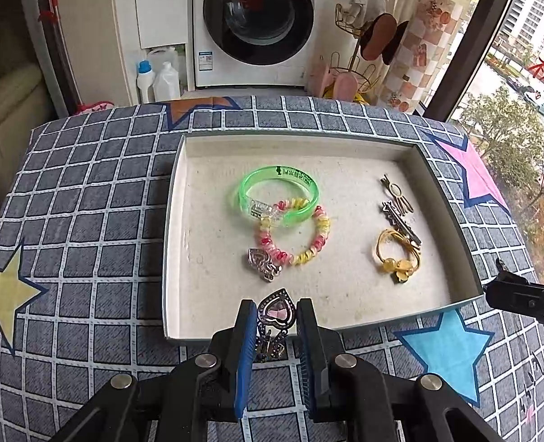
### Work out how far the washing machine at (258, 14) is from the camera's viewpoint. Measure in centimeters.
91.7 centimeters

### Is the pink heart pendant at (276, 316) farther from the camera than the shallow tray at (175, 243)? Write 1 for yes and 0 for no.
0

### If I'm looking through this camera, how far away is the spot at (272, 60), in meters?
1.067 meters

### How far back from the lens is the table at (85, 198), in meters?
0.261 meters

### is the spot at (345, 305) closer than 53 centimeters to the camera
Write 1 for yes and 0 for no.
1

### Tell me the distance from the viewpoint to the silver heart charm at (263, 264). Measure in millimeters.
233 millimeters

